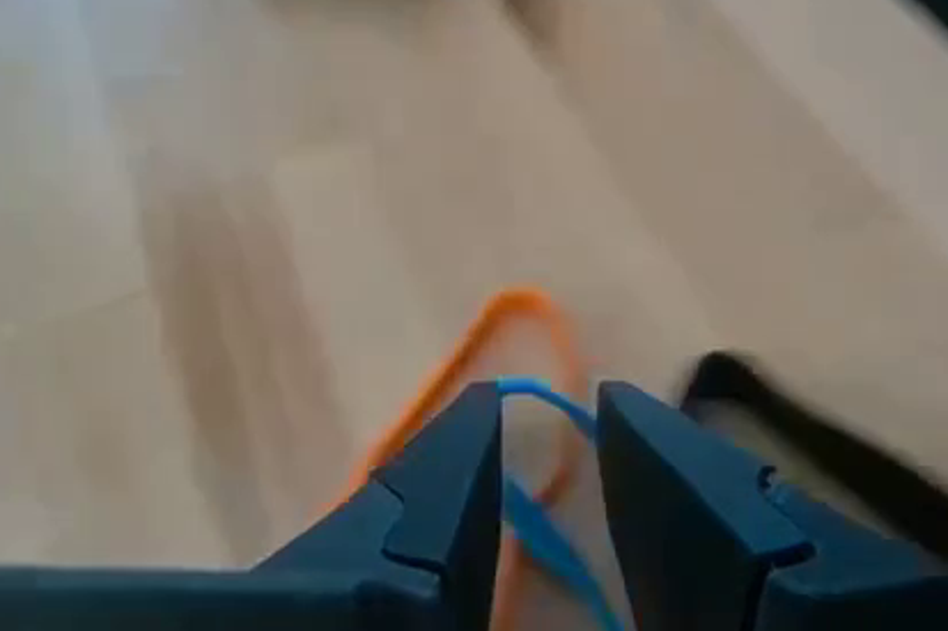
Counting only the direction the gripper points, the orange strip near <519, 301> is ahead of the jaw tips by 33 millimetres.
